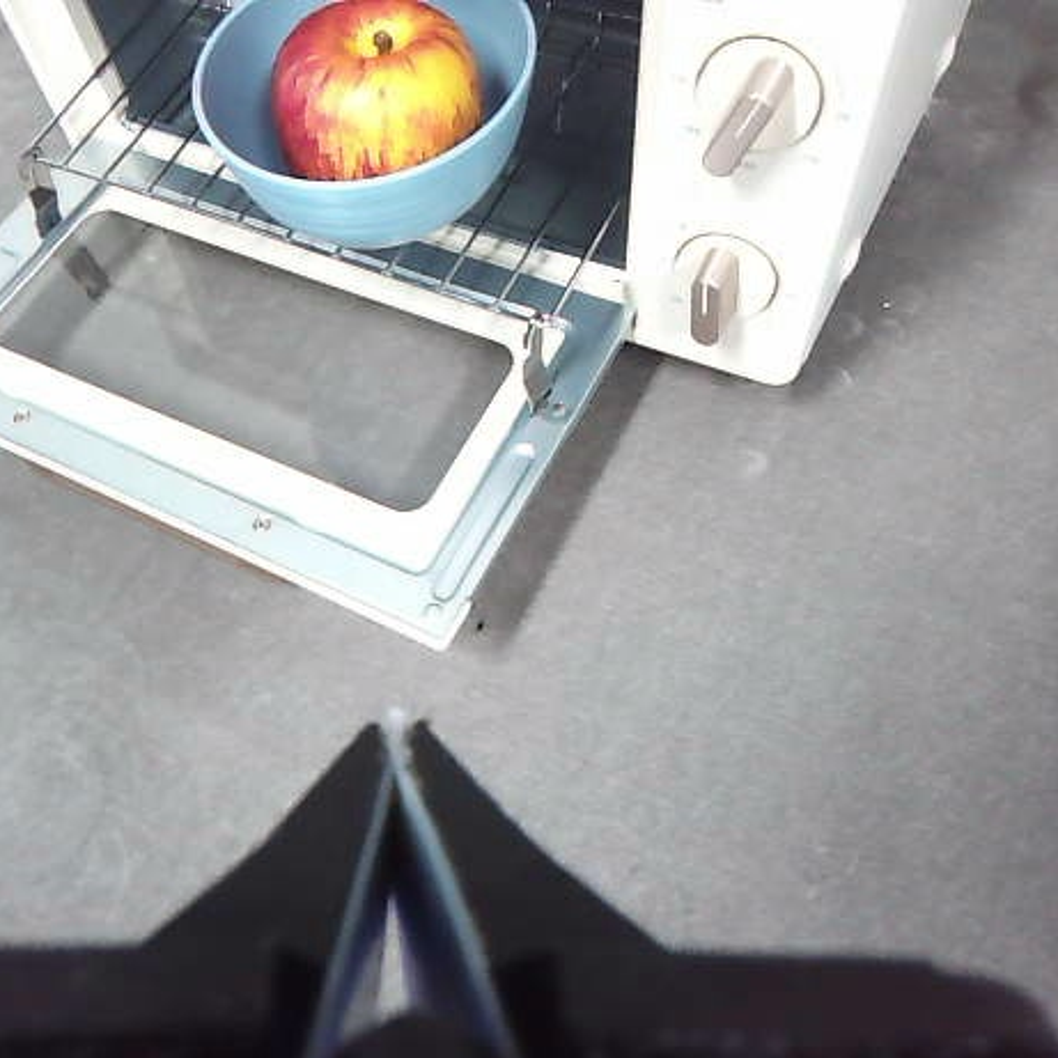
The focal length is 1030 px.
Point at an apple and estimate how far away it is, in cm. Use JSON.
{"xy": [377, 90], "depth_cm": 33.4}
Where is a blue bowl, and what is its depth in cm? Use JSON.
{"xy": [377, 212], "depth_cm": 34.1}
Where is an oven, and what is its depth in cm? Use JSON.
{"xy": [338, 414], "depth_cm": 46.1}
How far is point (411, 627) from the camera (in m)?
0.361
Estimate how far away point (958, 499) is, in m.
0.400
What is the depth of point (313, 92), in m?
0.339
